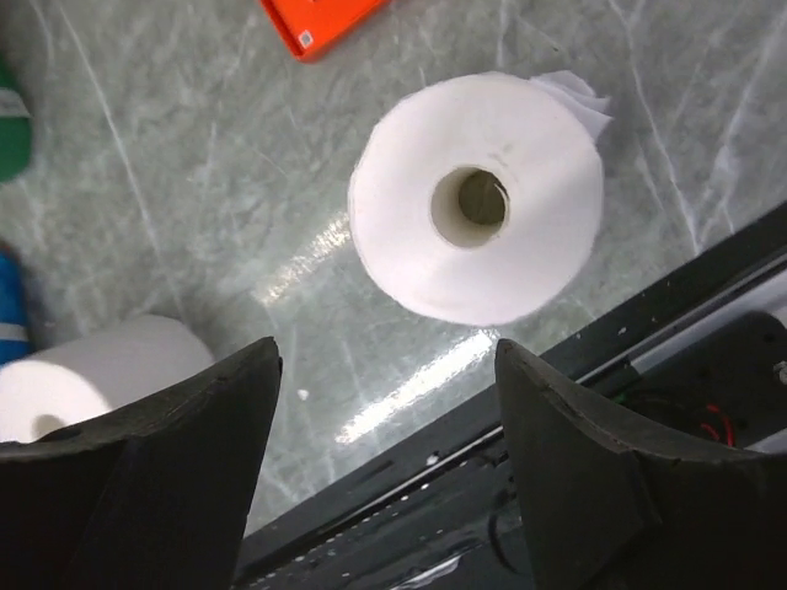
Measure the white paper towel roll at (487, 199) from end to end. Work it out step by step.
Real size ~ 11.0 cm
Endpoints: (349, 199), (601, 199)
Size in pixels = 601 - 349 = 252 px
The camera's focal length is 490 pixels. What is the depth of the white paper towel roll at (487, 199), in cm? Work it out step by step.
Distance = focal length * real size / size in pixels = 490 * 11.0 / 252 = 21.4 cm
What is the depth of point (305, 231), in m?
0.343
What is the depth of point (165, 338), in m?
0.364
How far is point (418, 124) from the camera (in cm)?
20.8
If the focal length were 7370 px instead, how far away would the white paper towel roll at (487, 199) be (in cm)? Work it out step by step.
Distance = focal length * real size / size in pixels = 7370 * 11.0 / 252 = 321.7 cm
